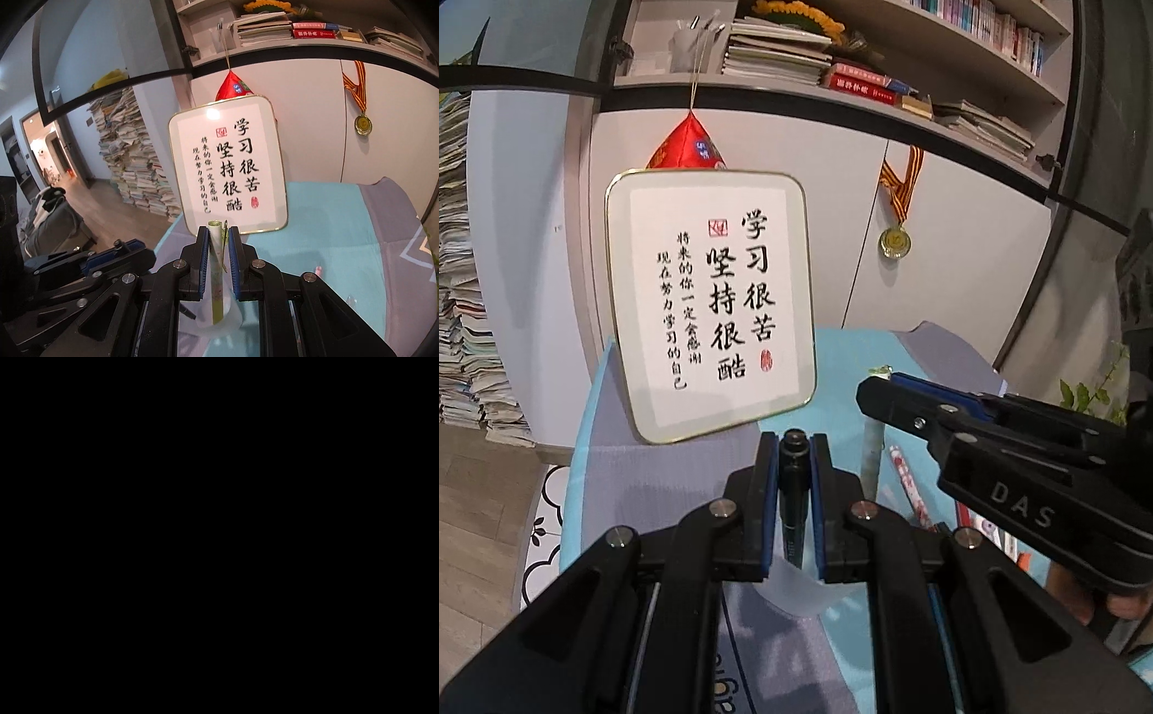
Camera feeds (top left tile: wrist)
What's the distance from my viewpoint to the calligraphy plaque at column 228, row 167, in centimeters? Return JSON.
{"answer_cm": 28.6}
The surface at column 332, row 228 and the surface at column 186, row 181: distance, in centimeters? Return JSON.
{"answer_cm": 28.5}
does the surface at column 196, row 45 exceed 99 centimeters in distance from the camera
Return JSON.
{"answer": false}
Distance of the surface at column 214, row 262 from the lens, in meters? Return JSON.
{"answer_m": 0.117}
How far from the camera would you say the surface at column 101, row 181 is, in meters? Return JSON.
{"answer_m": 2.422}
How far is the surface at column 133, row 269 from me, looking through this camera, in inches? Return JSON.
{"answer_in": 4.0}
